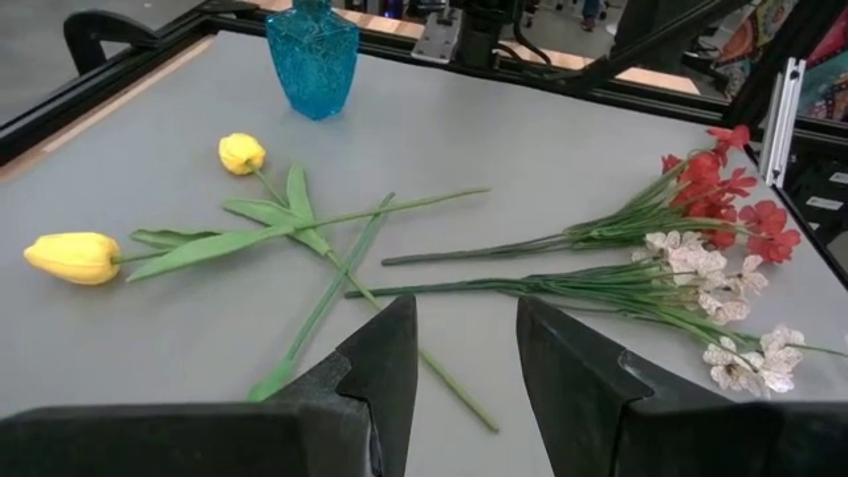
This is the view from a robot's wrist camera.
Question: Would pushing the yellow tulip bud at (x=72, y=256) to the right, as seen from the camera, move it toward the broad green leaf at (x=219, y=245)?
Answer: yes

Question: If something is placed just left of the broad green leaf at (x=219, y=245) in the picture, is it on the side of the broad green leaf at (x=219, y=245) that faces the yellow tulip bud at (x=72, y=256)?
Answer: yes

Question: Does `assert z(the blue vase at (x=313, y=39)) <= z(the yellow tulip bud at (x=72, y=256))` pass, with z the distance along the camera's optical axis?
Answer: no

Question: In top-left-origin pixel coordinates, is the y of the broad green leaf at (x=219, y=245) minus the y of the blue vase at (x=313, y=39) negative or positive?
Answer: positive

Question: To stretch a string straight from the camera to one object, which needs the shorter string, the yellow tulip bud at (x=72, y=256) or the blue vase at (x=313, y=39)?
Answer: the yellow tulip bud

